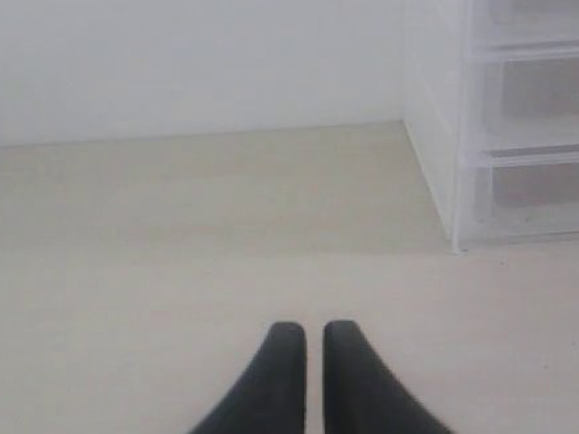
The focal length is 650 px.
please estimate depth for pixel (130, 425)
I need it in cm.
Approximately 35.7 cm.
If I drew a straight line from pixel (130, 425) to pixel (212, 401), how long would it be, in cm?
Roughly 4.5 cm.
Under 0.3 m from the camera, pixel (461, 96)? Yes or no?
No
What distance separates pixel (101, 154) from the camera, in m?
About 0.672 m.
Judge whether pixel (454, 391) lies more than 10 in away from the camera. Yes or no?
Yes
